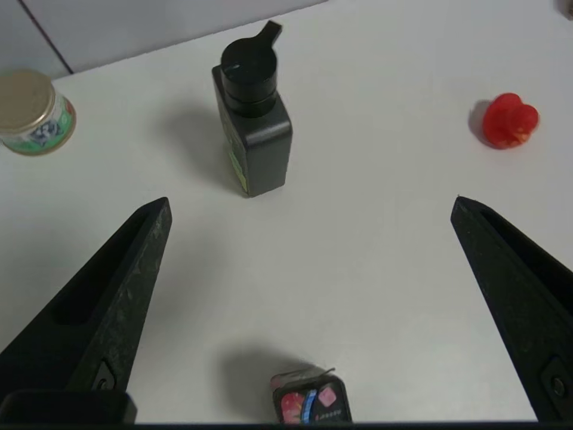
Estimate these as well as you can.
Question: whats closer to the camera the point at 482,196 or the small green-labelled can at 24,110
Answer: small green-labelled can at 24,110

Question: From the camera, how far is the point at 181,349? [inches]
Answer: 11.8

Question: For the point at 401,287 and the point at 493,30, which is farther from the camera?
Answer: point at 493,30

